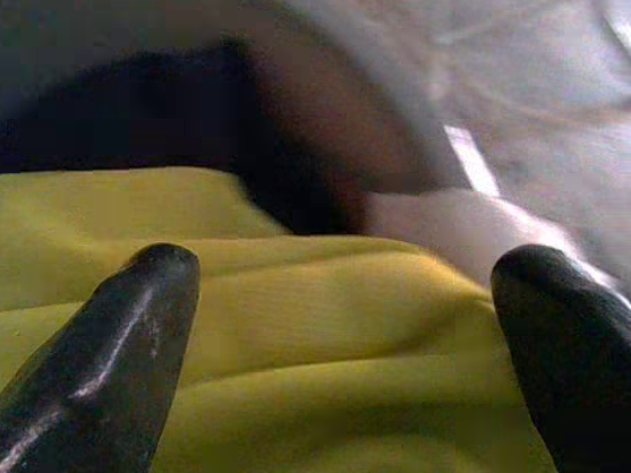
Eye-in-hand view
**How far into the scene is the spot at pixel (591, 335), counting from the camera?**
6.8 cm

**i need the depth for the spot at pixel (273, 300)**
10.0 cm

**which is deeper the spot at pixel (186, 50) or the spot at pixel (297, 329)**
The spot at pixel (186, 50)

**Identify whichever of the spot at pixel (95, 315) and the spot at pixel (206, 96) lies farther from the camera.**
The spot at pixel (206, 96)

**How far does the spot at pixel (232, 32) lie from the point of view of this shot?**
19.8 cm

**What's the distance between the spot at pixel (232, 32) and the spot at pixel (273, 300)?**
14.4 cm

**Distance of the spot at pixel (297, 329) relative to the spot at pixel (206, 96)?**
14.8 cm

**How far does the spot at pixel (186, 50) sit from the spot at pixel (95, 315)?**
17.8 cm

